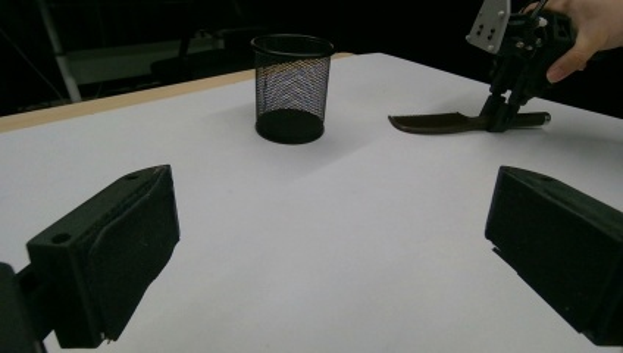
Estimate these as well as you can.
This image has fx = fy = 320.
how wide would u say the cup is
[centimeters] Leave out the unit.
7.5
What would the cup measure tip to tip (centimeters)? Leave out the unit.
12.7
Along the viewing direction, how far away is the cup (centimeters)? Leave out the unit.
29.8
